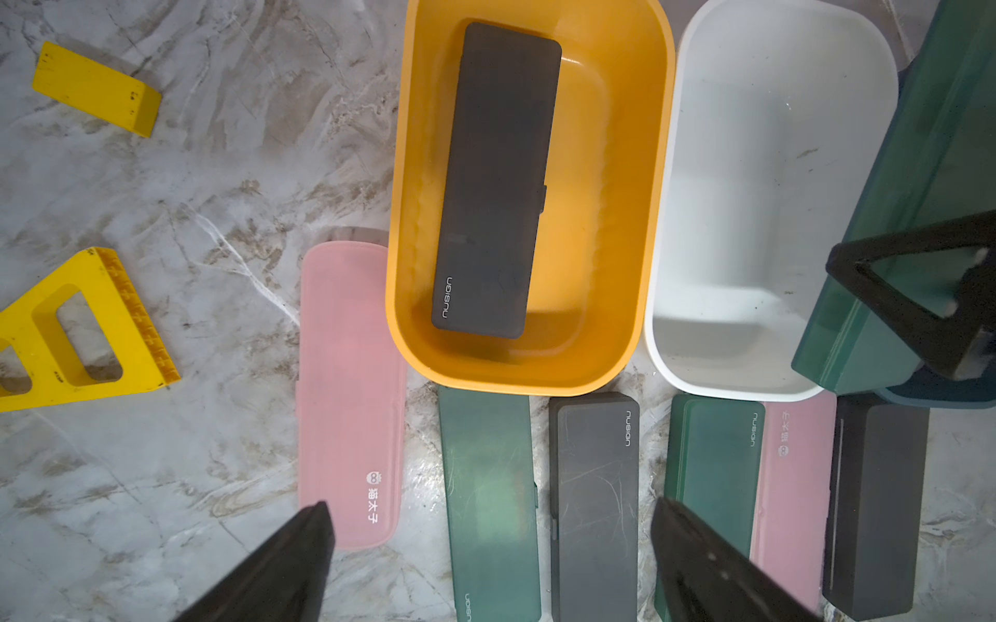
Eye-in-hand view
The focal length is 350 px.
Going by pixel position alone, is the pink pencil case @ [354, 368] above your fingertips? Yes.
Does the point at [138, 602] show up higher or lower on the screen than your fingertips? The point at [138, 602] is lower in the photo.
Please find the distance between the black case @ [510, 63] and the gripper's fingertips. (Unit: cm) The black case @ [510, 63] is located 25.4 centimetres from the end effector's fingertips.
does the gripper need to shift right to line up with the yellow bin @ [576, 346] Yes
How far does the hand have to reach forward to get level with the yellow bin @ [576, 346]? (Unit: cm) Along the gripper's pointing direction, the yellow bin @ [576, 346] lies ahead of the fingertips by 17.4 centimetres.
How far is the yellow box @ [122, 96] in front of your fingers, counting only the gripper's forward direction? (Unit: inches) Projected onto the approach axis, the distance from the fingertips to the yellow box @ [122, 96] comes to 7.8 inches.
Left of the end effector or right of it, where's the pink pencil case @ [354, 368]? Horizontally, the pink pencil case @ [354, 368] is offset from the gripper to the left.
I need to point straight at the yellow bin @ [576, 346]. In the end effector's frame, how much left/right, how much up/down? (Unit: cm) To center the yellow bin @ [576, 346] on the tool axis, the gripper moves 6.5 centimetres right and 5.2 centimetres down.
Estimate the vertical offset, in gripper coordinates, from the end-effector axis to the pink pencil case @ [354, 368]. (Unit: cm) The up/down offset of the pink pencil case @ [354, 368] from the tool axis, in the end effector's frame, is 5.6 centimetres down.
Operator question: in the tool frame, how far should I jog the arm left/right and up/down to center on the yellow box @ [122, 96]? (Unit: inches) To line the gripper up with the yellow box @ [122, 96] in its own frame, it should move 9.3 inches left and 4.3 inches up.
